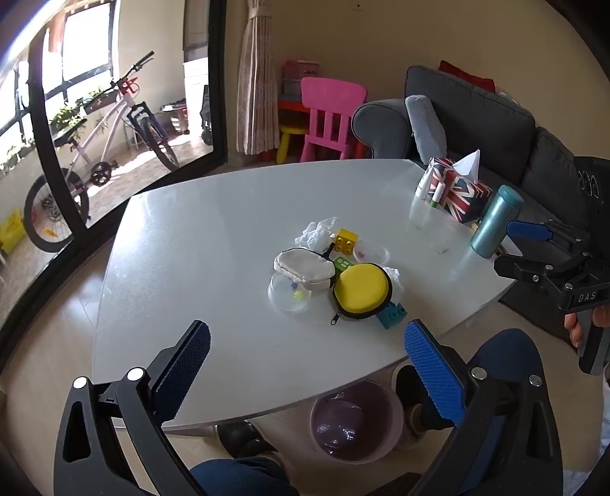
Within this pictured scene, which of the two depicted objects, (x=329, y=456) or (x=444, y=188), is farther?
(x=444, y=188)

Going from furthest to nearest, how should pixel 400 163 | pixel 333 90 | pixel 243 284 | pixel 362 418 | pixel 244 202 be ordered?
pixel 333 90 > pixel 400 163 > pixel 362 418 > pixel 244 202 > pixel 243 284

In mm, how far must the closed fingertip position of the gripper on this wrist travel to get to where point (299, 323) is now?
173

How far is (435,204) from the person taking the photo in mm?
516

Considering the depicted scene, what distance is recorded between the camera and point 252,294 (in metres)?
0.320

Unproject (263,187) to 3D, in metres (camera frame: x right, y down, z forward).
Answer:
(-0.102, -0.162, 0.511)

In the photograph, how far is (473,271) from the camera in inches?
15.17

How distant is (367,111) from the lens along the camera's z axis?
2.352ft

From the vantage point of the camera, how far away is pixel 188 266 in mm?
343

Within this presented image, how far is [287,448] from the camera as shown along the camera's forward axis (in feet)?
1.643

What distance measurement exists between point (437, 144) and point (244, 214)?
2.267 ft

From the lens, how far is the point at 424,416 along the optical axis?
17.35 inches

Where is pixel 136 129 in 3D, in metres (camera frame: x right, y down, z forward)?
(-1.115, -0.840, 1.039)

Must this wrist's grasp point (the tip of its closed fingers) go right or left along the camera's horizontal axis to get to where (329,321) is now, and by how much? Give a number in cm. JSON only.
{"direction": "right", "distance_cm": 2.8}

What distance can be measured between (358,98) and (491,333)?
1.276 meters

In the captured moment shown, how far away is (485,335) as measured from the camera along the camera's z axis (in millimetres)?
771

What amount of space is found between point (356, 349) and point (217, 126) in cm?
157.7

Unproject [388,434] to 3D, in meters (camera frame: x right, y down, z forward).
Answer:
(0.186, 0.408, 0.410)

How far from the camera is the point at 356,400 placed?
577 millimetres

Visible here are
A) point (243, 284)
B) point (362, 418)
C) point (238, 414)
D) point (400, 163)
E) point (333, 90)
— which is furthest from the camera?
point (333, 90)

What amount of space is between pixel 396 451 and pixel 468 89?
1561mm

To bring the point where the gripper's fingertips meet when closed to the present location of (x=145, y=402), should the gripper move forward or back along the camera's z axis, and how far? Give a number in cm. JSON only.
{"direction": "back", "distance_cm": 7.5}

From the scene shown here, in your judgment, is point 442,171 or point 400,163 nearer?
point 442,171

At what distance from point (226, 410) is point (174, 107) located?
8.613 feet

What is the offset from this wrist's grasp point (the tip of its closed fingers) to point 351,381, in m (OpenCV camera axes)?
(0.051, 0.110, 0.117)

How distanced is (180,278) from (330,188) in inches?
14.77

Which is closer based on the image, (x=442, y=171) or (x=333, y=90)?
(x=442, y=171)
